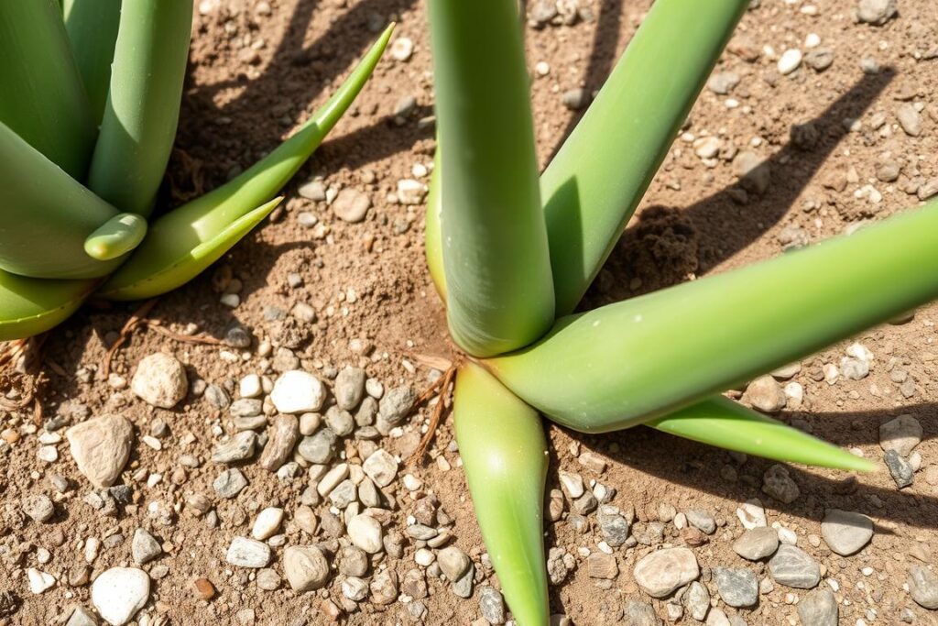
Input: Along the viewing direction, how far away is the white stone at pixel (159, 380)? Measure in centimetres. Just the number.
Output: 47.3
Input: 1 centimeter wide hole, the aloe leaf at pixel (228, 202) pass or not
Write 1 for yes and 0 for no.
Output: 0
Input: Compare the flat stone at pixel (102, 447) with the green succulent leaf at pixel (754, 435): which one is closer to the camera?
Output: green succulent leaf
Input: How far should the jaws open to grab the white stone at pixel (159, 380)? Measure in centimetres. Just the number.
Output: 2.1
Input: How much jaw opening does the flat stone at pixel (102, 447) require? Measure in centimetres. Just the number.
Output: 2.4
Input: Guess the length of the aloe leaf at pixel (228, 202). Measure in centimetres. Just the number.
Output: 15.9
